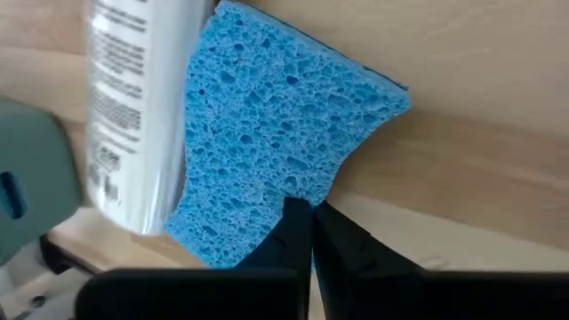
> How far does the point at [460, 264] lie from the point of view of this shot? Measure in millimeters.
106 mm
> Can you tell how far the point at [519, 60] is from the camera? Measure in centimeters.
8.0 cm
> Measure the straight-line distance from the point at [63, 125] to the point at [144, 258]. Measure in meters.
0.103 m
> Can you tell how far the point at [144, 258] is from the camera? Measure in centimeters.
19.9 cm
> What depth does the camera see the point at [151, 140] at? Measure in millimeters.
113 mm
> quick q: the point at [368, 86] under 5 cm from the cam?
nope
